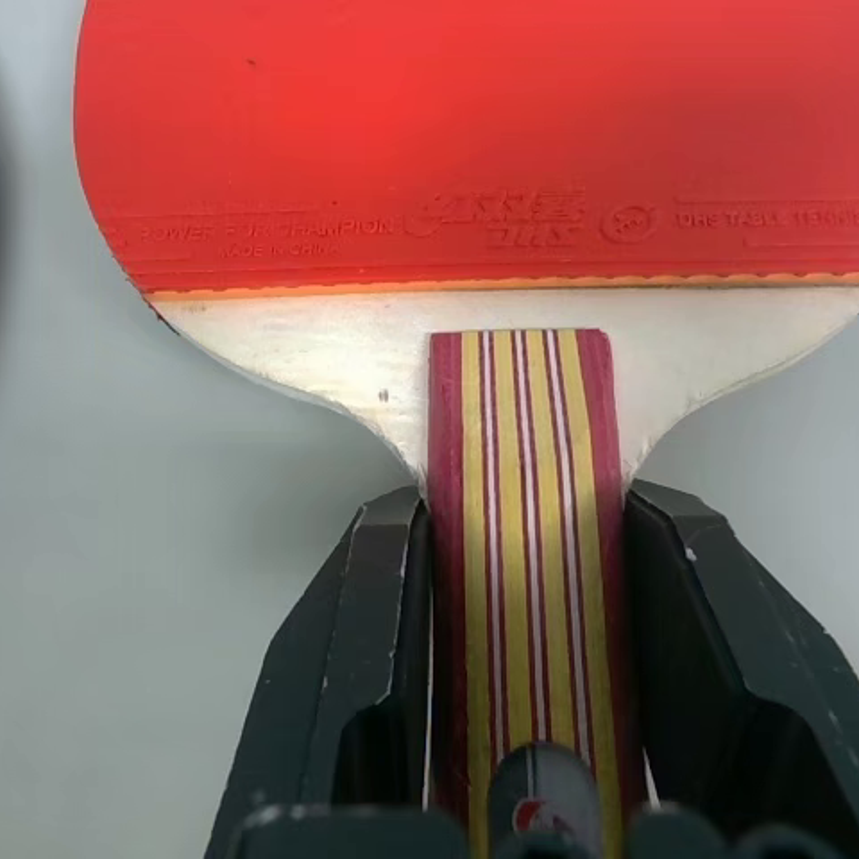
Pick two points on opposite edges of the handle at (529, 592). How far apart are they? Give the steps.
Physical span ≈ 2.1 cm
Edges: (436, 595), (621, 590)
Span in the image = √((621 − 436)² + (595 − 590)²) = 185 px
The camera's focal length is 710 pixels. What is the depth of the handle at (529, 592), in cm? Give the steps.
Depth = focal length × physical span / span in the image = 710 × 2.1 / 185 = 8.1 cm
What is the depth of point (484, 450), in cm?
8.9
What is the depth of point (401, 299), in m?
0.102
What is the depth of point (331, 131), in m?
0.106
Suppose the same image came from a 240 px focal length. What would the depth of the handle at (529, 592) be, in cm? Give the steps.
Depth = focal length × physical span / span in the image = 240 × 2.1 / 185 = 2.7 cm
